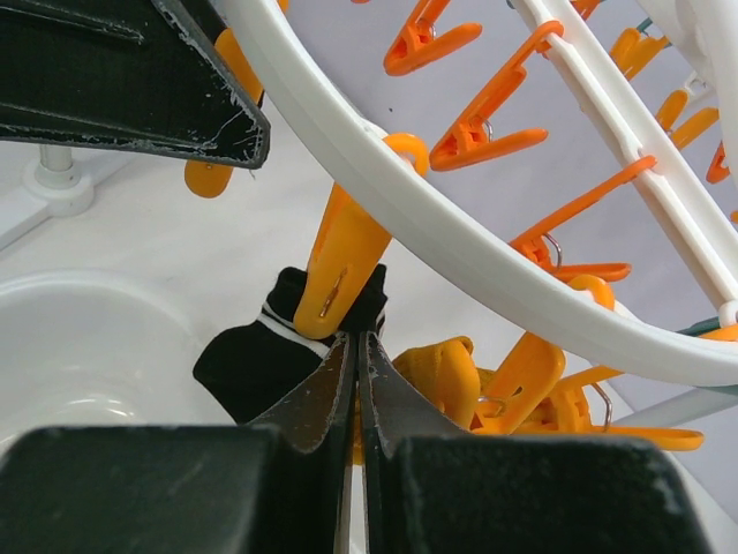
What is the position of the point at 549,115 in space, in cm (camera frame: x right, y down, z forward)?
(23.1, -21.1, 57.5)

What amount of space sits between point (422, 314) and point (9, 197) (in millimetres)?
444

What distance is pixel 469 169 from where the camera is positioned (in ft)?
2.208

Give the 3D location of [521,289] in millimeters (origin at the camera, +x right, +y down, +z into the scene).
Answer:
(31, 2, 91)

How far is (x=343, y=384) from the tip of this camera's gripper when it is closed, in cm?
5.1

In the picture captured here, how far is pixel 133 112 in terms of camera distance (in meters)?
0.103

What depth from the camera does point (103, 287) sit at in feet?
0.915

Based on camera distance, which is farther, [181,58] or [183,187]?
[183,187]

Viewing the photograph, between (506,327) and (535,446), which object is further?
(506,327)

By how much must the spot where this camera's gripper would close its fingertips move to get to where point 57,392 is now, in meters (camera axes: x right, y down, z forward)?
(-0.237, 0.066, 0.196)

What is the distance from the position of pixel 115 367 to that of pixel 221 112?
312mm

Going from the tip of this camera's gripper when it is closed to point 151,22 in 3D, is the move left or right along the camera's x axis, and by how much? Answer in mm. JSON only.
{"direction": "left", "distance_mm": 42}

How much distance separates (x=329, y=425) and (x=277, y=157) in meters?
0.573

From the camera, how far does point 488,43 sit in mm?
584

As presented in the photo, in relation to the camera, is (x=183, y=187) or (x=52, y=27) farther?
(x=183, y=187)

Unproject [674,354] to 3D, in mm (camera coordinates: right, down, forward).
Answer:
(67, 16, 98)

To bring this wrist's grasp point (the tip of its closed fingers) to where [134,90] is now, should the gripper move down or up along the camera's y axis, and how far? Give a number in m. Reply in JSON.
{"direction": "up", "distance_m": 0.063}

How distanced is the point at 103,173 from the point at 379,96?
0.430 m

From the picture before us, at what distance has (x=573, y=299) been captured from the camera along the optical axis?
0.092 metres

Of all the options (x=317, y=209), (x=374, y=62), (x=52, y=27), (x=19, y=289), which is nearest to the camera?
(x=52, y=27)

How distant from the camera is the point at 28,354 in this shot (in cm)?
29.3

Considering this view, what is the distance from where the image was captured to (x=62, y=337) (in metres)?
0.299

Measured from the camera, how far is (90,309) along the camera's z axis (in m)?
0.288

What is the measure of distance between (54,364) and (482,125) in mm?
323

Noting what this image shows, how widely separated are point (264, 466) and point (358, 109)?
30.91 inches

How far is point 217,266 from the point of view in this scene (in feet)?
1.575

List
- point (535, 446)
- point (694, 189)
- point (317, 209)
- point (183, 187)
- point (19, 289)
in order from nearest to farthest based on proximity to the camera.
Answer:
point (535, 446) < point (694, 189) < point (19, 289) < point (183, 187) < point (317, 209)
